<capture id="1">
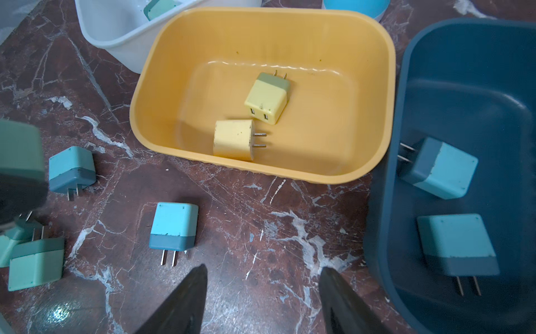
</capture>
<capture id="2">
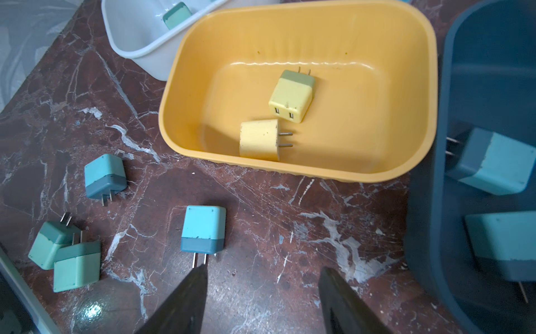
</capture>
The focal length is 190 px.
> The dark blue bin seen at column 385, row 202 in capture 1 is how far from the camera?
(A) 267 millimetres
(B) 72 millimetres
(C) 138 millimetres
(C) 138 millimetres
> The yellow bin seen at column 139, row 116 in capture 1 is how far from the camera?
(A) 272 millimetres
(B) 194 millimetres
(B) 194 millimetres
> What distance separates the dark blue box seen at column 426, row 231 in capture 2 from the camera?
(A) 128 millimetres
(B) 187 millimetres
(A) 128 millimetres
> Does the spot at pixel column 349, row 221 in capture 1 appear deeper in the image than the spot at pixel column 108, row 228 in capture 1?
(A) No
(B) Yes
(A) No
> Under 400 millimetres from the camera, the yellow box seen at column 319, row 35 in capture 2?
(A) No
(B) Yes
(B) Yes
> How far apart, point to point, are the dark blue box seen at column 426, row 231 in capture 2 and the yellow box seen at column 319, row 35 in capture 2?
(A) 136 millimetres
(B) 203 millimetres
(B) 203 millimetres
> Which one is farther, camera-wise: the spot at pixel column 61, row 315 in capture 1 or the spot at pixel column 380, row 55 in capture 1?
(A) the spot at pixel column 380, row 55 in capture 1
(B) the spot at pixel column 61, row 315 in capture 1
(B) the spot at pixel column 61, row 315 in capture 1
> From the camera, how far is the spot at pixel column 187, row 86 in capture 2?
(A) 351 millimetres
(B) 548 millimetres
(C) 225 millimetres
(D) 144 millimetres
(C) 225 millimetres
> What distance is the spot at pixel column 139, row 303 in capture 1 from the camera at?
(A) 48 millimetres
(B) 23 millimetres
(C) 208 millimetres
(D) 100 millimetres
(C) 208 millimetres
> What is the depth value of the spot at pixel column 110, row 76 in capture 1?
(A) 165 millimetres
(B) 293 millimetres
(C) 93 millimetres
(B) 293 millimetres
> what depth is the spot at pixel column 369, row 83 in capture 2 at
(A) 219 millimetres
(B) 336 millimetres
(A) 219 millimetres
